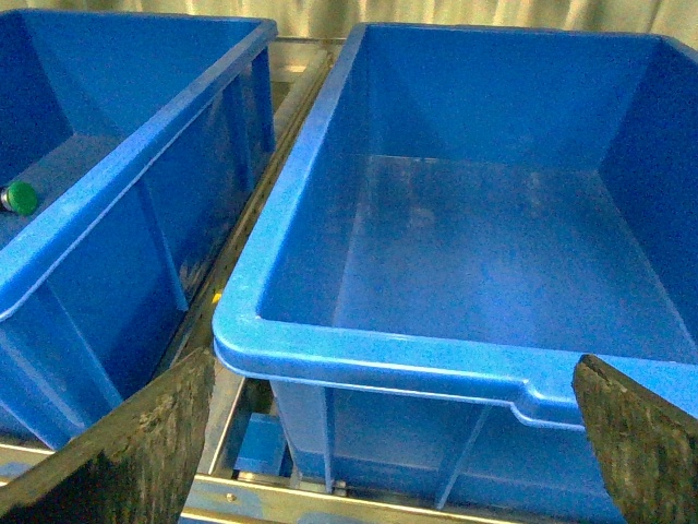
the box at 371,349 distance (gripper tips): 0.052 m
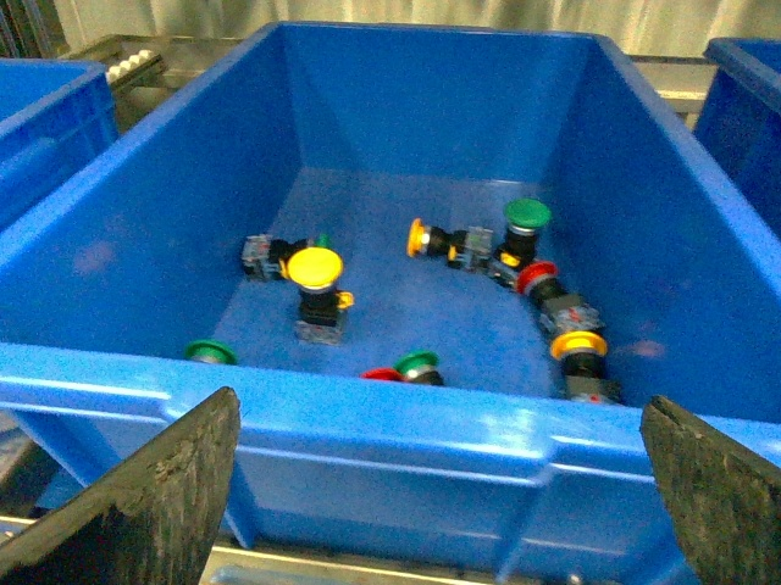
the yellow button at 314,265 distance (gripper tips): 0.269 m
